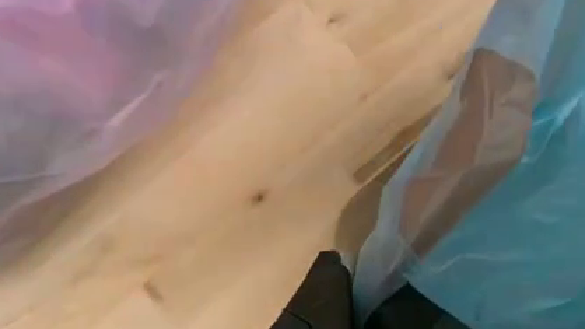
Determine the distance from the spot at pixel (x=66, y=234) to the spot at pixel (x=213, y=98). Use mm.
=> 131
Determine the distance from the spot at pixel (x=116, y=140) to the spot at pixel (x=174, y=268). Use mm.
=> 108
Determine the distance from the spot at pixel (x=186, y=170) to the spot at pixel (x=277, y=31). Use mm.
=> 114
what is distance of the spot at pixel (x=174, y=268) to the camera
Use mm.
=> 302
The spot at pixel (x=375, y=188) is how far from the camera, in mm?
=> 320
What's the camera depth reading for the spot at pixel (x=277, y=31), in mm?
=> 321
